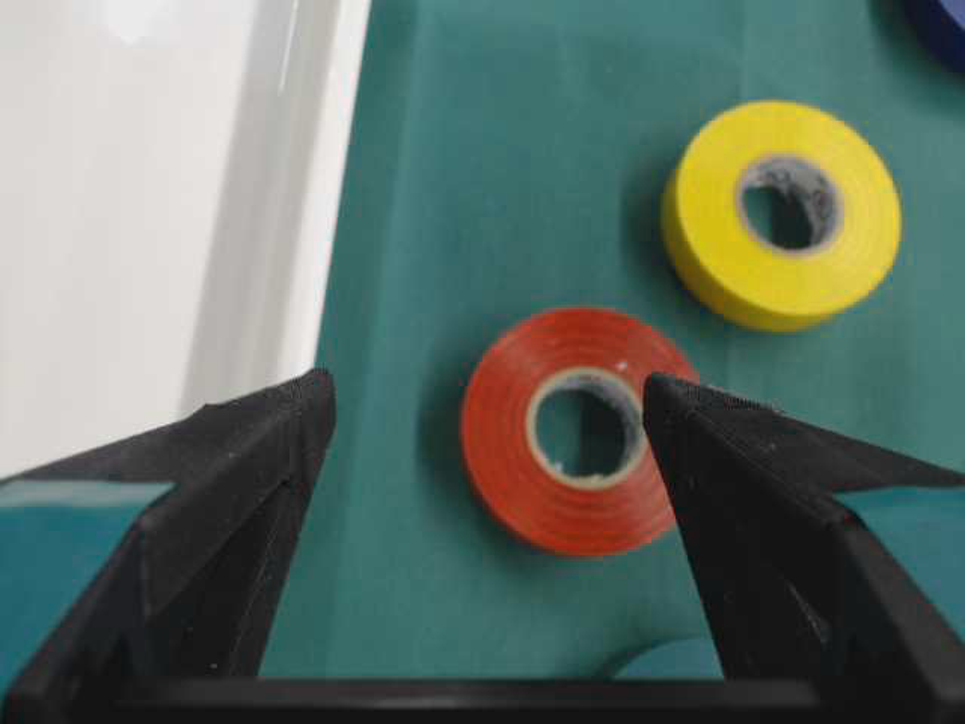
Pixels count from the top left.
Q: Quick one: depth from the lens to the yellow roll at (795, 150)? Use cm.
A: Approx. 31.0 centimetres
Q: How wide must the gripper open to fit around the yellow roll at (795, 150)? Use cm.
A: Approx. 7.2 centimetres
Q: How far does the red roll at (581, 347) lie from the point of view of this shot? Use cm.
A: Approx. 28.5 centimetres
